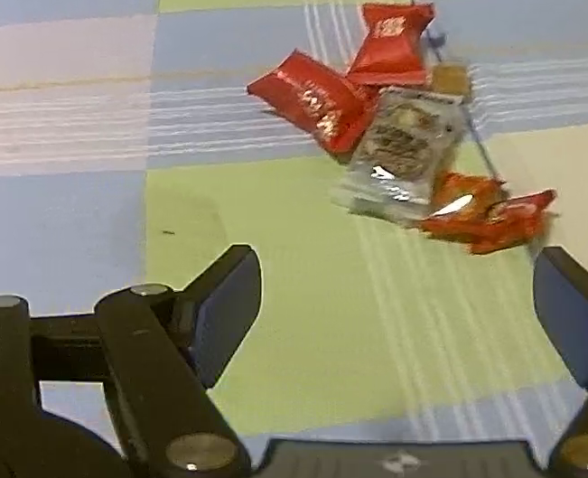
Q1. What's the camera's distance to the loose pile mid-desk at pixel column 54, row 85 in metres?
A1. 0.383 metres

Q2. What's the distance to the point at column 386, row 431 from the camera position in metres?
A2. 0.250 metres

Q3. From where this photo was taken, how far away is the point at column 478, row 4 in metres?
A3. 0.435 metres

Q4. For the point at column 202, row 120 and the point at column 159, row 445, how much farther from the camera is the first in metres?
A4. 0.293 metres

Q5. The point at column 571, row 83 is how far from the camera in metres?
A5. 0.376 metres

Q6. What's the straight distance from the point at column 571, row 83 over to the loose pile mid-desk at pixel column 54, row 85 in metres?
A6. 0.313 metres

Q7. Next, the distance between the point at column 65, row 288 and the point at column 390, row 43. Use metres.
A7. 0.223 metres

